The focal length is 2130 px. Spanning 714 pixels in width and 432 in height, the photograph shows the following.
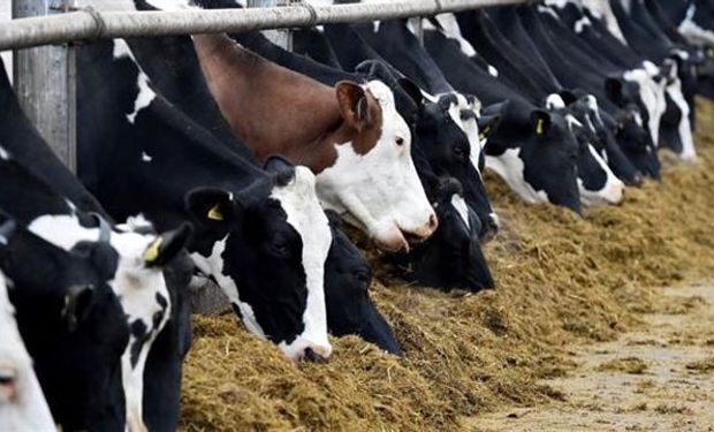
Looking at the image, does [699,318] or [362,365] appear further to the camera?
[699,318]

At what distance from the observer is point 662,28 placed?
24.2 meters

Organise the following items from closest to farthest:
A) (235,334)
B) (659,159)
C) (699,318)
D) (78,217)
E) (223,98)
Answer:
(78,217)
(235,334)
(223,98)
(699,318)
(659,159)

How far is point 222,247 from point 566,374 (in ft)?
8.14

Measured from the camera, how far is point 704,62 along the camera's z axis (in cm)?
2608

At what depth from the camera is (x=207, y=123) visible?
9.31 meters

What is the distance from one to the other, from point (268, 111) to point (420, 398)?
6.78ft

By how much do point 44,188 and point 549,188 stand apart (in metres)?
7.88

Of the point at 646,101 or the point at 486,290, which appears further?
the point at 646,101

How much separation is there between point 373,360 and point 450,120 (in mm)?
3513

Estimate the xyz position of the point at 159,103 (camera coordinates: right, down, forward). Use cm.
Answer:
(-81, -46, 877)

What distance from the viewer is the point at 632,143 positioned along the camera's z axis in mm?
18000

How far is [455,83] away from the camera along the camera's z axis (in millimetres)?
14555

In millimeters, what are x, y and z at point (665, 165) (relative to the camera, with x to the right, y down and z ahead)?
(2857, -470, 19750)

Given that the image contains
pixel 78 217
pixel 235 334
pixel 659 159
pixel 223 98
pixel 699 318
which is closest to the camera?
pixel 78 217

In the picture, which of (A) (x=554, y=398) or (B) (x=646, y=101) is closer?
(A) (x=554, y=398)

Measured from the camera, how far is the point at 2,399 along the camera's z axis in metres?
6.08

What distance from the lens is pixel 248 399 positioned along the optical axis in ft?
24.6

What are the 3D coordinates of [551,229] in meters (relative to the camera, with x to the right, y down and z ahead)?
(1.26, 0.09, 13.82)

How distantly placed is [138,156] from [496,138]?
6.36 meters

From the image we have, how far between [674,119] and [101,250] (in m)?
14.6

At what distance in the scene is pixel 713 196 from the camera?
18641mm

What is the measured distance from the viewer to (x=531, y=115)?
14609 millimetres
